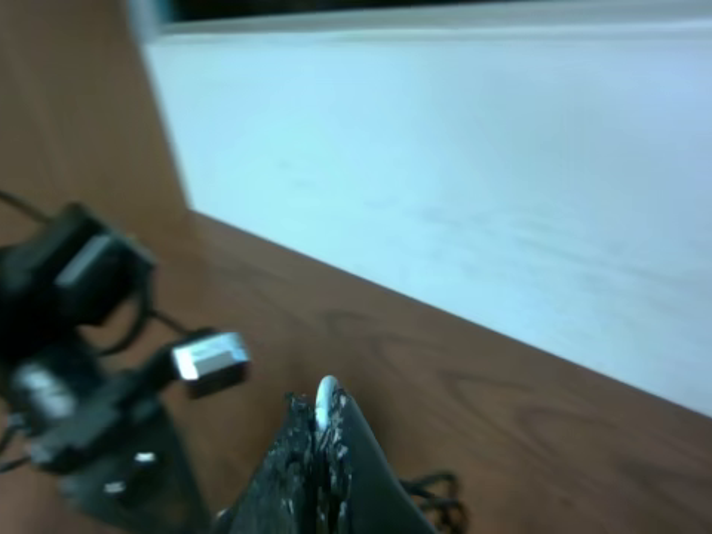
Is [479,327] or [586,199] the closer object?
[586,199]

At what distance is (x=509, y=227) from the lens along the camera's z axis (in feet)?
1.80

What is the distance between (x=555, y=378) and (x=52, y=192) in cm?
87.0

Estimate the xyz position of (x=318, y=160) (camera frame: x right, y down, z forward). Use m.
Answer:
(-0.057, -0.156, 0.706)

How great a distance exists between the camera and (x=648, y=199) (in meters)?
0.45

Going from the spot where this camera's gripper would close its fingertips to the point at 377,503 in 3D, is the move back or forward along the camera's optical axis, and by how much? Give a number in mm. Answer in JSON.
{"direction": "back", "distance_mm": 32}

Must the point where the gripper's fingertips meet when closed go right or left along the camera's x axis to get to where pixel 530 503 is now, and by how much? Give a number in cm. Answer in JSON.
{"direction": "right", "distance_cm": 16.5}

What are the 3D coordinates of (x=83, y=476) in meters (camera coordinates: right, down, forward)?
(-0.146, 0.113, 0.245)

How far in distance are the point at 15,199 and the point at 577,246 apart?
2.870ft

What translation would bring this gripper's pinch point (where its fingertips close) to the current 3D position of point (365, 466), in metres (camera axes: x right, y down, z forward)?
(0.010, -0.005, -0.024)

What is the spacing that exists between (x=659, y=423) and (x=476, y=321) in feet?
0.72

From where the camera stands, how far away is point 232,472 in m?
0.49

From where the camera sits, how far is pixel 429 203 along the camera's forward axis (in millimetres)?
608

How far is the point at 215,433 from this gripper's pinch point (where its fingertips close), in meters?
0.49

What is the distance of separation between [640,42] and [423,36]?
20.0 cm

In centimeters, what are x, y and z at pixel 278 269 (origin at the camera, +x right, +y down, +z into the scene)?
(-13.4, 0.4, 81.6)

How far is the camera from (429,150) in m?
0.57

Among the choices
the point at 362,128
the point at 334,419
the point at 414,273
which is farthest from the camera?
the point at 414,273

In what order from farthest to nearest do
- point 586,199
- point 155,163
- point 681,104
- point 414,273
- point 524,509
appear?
point 155,163, point 414,273, point 586,199, point 524,509, point 681,104

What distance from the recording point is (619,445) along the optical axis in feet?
1.61

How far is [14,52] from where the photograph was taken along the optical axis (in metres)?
0.73

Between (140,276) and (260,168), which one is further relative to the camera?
(260,168)

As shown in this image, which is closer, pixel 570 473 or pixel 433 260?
pixel 570 473

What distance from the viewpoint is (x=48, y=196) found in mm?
833

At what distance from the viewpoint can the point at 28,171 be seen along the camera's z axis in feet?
2.61

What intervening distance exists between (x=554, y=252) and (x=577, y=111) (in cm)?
14.9

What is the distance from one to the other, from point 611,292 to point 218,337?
0.40 m
